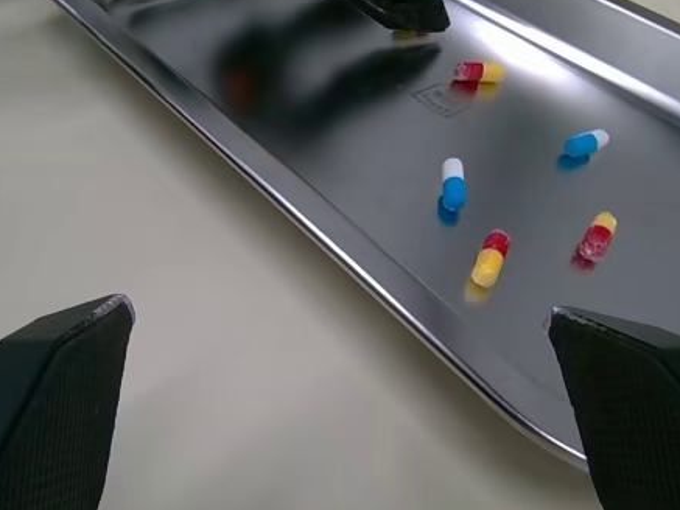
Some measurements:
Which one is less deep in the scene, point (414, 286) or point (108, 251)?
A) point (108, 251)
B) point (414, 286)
B
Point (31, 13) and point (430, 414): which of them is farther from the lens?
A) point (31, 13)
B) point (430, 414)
A
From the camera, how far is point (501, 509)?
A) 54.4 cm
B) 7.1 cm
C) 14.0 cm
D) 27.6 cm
C
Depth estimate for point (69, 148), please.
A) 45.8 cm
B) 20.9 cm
B
